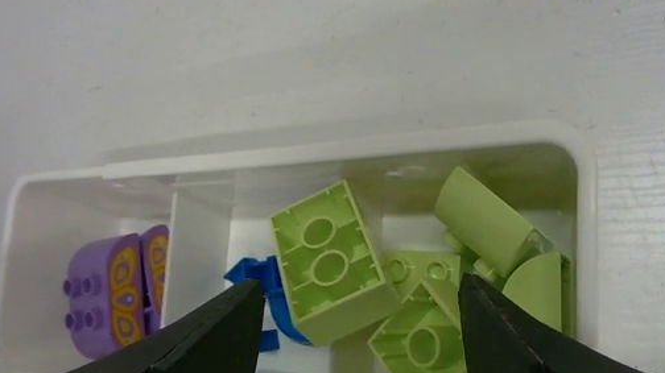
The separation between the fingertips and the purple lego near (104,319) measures 0.151 meters.
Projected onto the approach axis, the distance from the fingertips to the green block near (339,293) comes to 0.007 meters.
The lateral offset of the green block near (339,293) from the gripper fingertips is 0.007 meters to the left.
